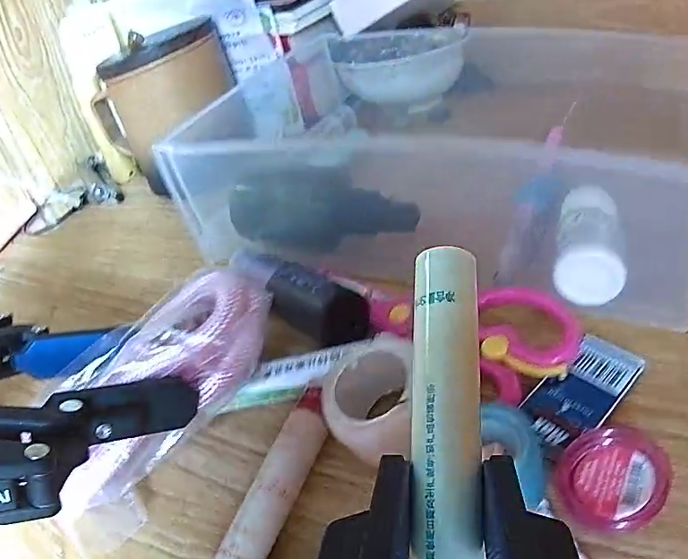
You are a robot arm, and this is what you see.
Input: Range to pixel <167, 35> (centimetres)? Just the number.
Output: 34
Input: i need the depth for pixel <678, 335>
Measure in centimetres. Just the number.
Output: 19
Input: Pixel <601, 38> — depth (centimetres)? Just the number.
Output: 26
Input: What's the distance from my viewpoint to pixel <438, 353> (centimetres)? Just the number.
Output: 13
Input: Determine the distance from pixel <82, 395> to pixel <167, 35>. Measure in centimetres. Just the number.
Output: 28
